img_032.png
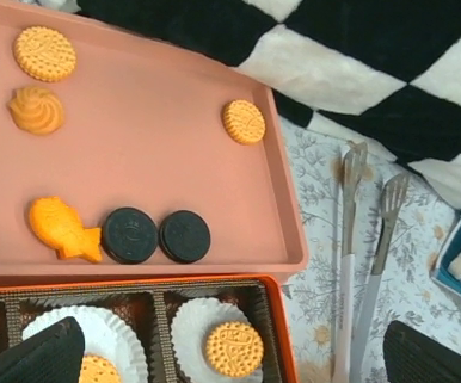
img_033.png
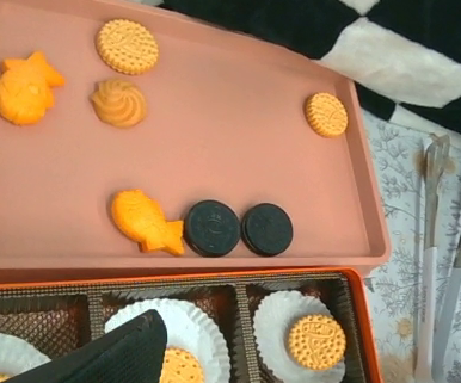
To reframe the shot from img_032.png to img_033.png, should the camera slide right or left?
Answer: left
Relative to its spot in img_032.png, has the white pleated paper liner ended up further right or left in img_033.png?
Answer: right
